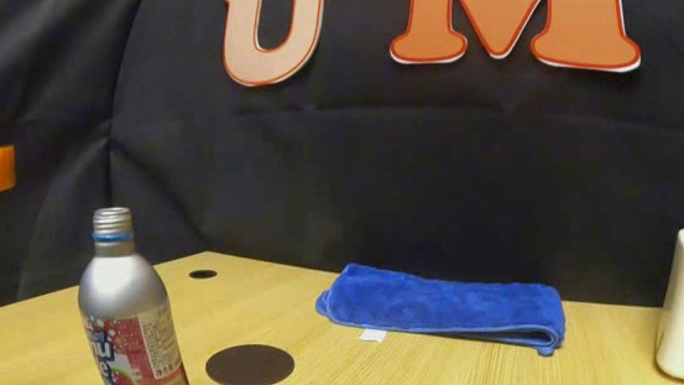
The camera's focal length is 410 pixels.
Distance of the point at column 436, row 31 from the lens?
(A) 25.3 cm (B) 36.9 cm (C) 78.6 cm (D) 53.8 cm
(D) 53.8 cm
Distance of the point at column 182, row 125 from the lens?
(A) 87.1 cm (B) 43.3 cm
(A) 87.1 cm
Distance of the point at column 668, row 152 from the lens?
(A) 27.6 cm (B) 54.4 cm (C) 38.7 cm
(C) 38.7 cm
Distance of the point at column 298, row 238 from the lens?
(A) 149.4 cm (B) 74.0 cm (C) 36.7 cm
(B) 74.0 cm
Distance of the point at column 604, row 119 from the lens?
(A) 43.2 cm (B) 20.5 cm
(A) 43.2 cm
Distance of the point at column 408, row 35 from the lens?
(A) 33.2 cm (B) 56.2 cm (C) 19.6 cm (D) 11.5 cm
(B) 56.2 cm
Looking at this photo, what's the depth of the point at column 311, row 313?
(A) 35.3 cm (B) 53.0 cm
(B) 53.0 cm
